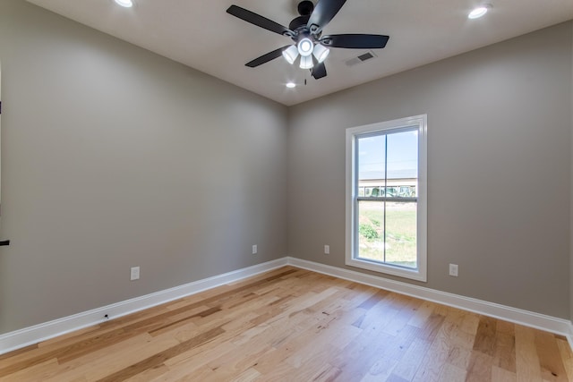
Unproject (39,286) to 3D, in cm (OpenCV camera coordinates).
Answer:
(-204, 79, 213)

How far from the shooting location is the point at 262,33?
8.02ft

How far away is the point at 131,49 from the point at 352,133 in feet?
9.13

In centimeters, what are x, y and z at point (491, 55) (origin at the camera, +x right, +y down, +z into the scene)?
(206, -137, 260)

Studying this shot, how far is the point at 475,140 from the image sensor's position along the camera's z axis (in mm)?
2691

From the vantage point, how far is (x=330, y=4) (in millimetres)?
1624

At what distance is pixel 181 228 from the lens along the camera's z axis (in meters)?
3.04

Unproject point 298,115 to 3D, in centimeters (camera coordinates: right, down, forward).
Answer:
(20, -125, 430)

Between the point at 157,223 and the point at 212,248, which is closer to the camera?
the point at 157,223

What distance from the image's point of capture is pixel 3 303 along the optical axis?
77.6 inches

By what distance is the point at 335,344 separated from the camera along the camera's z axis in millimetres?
2104

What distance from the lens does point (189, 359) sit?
1912 mm

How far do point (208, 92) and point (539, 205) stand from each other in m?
3.73

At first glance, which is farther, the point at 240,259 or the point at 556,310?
the point at 240,259

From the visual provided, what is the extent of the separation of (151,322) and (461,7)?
3854 mm

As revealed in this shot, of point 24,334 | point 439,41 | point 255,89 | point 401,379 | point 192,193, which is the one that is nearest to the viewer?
point 401,379

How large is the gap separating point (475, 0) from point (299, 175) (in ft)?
9.42

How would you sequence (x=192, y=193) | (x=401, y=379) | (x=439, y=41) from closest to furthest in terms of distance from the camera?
(x=401, y=379) → (x=439, y=41) → (x=192, y=193)

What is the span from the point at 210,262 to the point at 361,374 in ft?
7.14

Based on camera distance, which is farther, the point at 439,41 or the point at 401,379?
the point at 439,41

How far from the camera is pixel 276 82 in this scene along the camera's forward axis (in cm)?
352

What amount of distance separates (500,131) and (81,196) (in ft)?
13.2

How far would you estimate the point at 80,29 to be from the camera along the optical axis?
7.63 feet
